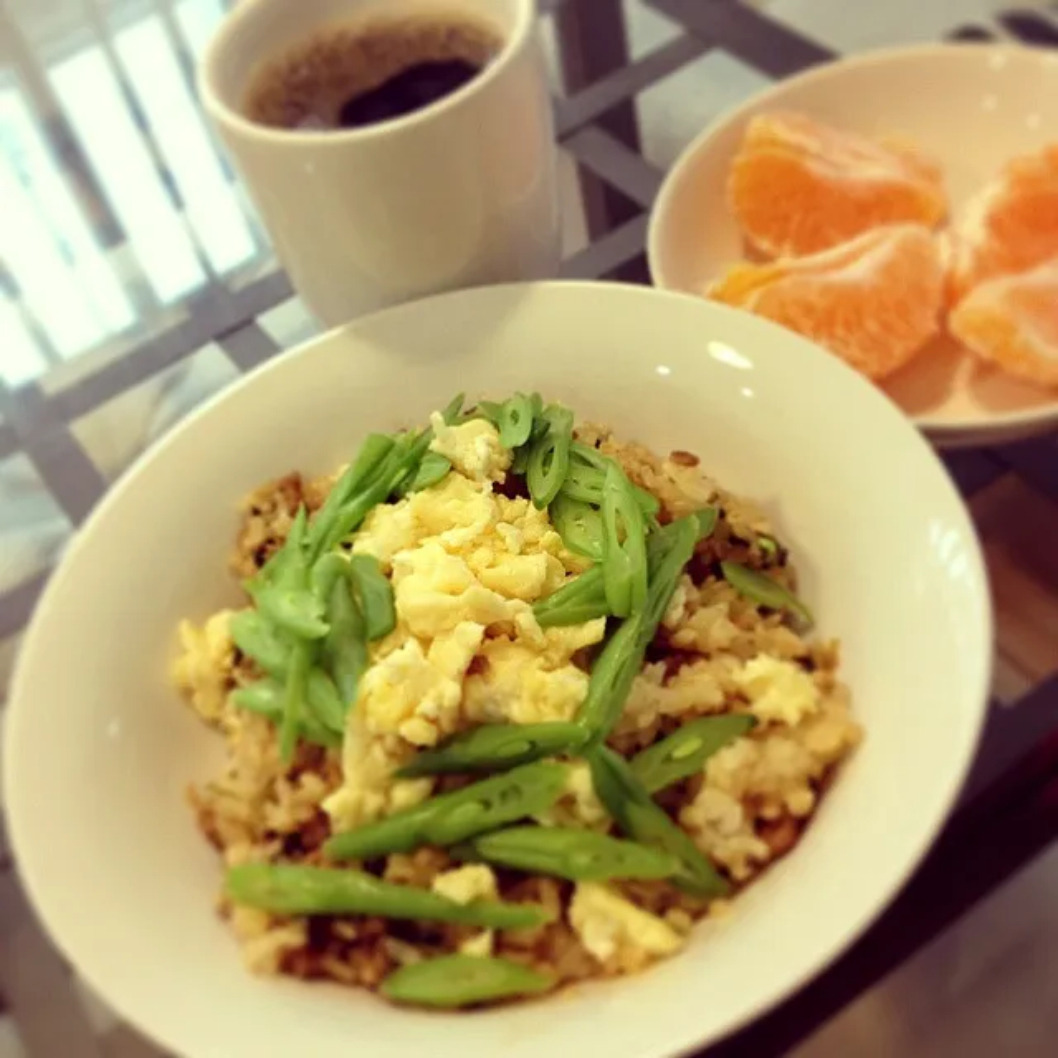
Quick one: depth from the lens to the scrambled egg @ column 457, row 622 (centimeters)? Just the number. 37.2
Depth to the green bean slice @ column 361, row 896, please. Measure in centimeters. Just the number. 35.5
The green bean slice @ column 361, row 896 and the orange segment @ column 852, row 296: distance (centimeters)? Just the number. 18.6
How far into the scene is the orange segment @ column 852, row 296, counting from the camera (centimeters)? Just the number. 44.4
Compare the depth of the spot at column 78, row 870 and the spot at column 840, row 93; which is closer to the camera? spot at column 78, row 870
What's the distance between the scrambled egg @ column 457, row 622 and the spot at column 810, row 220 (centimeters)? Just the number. 17.0
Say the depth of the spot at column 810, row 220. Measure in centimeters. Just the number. 48.2
